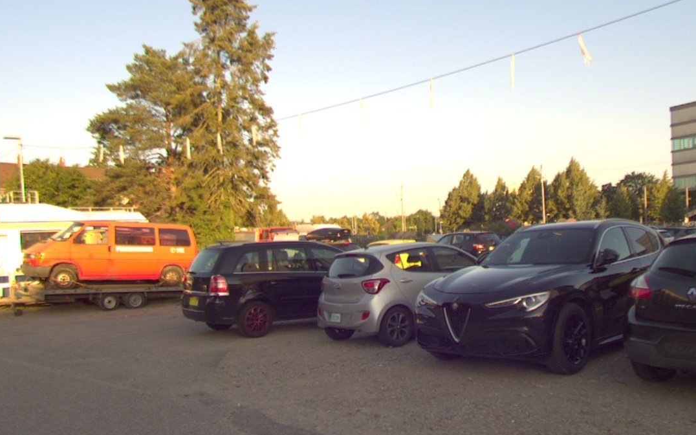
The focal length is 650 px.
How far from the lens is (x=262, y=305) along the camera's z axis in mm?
11185

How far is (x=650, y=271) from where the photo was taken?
17.5 ft

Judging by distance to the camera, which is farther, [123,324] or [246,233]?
[246,233]

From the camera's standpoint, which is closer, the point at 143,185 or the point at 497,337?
the point at 497,337

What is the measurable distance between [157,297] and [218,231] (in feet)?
78.6

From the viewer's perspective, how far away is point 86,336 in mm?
12726

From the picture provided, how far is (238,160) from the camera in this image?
4390 cm

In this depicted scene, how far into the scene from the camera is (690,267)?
5126mm

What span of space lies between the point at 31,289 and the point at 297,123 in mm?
8993

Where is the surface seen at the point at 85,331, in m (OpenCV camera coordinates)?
(-5.45, 2.31, 13.81)

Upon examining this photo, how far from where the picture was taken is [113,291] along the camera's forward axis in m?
18.2

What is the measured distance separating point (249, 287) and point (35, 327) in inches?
272

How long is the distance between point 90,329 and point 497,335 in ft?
34.7

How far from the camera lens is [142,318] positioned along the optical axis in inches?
633

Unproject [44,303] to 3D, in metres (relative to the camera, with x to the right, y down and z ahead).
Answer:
(-8.03, 2.26, 17.71)

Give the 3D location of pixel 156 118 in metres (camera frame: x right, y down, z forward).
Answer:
(-15.05, -7.57, 52.74)

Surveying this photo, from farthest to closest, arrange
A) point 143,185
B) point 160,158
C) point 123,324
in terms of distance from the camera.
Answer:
point 160,158 > point 143,185 > point 123,324

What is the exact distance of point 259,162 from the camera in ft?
145

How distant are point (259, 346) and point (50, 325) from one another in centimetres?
787

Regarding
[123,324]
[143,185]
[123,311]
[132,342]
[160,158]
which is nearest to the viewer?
[132,342]

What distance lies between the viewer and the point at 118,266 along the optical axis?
18.5 metres

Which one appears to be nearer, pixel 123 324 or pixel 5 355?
pixel 5 355

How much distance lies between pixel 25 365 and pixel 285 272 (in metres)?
4.21
